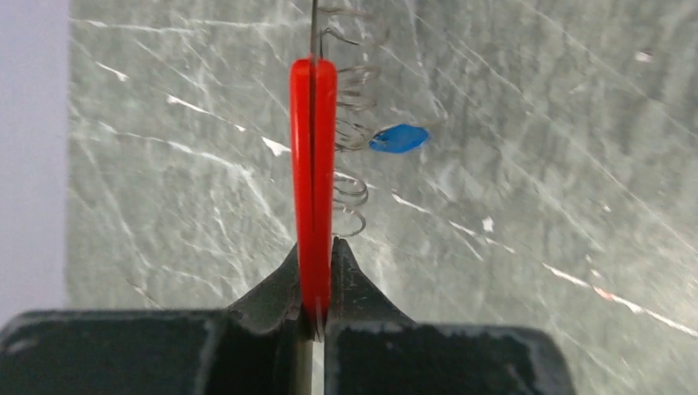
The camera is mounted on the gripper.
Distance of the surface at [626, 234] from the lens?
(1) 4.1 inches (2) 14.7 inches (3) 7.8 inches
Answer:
(3) 7.8 inches
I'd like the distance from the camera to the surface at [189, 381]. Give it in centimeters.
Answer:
3.0 centimeters
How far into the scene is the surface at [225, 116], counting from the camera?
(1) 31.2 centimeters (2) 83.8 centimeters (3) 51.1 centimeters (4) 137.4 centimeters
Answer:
(1) 31.2 centimeters
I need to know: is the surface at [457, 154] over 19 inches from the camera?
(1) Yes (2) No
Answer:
(2) No
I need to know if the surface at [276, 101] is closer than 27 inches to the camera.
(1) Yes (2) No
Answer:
(1) Yes
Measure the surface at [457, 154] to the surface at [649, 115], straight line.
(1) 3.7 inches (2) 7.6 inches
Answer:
(1) 3.7 inches
